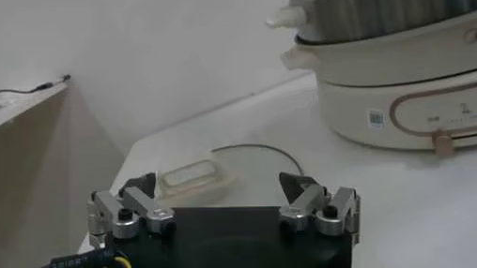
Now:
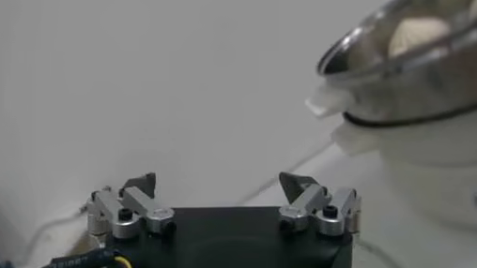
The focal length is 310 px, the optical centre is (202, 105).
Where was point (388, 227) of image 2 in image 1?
[303, 143]
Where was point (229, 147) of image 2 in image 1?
[191, 63]
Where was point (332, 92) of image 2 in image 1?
[289, 8]
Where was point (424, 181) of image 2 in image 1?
[341, 101]
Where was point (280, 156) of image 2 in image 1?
[235, 83]
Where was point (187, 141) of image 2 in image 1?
[153, 47]
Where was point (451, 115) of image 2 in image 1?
[375, 37]
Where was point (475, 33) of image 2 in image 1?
out of view
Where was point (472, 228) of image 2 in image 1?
[364, 147]
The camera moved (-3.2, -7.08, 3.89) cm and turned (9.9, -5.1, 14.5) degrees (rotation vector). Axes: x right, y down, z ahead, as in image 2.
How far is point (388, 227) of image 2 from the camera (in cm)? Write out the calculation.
In image 1: (303, 143)
Lens distortion: small
Corrected for the turn = (303, 143) rotated by (-9.9, 5.1, -14.5) degrees = (352, 168)
Shift in y = 168 − 227 = -59 px
Pixels from centre = 168 − 105 = 63 px
Depth = (focal length × move down − pixels from centre × move ahead) ÷ shift = (310 × (-7.08) − 63 × 3.89) ÷ (-59) = (-2194.8 − 245.07) ÷ (-59) = -2439.87 ÷ (-59) = 41.4 cm
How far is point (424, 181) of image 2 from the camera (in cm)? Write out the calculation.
In image 1: (341, 101)
Lens distortion: small
Corrected for the turn = (341, 101) rotated by (-9.9, 5.1, -14.5) degrees = (377, 115)
Shift in y = 115 − 181 = -66 px
Pixels from centre = 115 − 105 = 10 px
Depth = (focal length × move down − pixels from centre × move ahead) ÷ shift = (310 × (-7.08) − 10 × 3.89) ÷ (-66) = (-2194.8 − 38.9) ÷ (-66) = -2233.7 ÷ (-66) = 33.8 cm
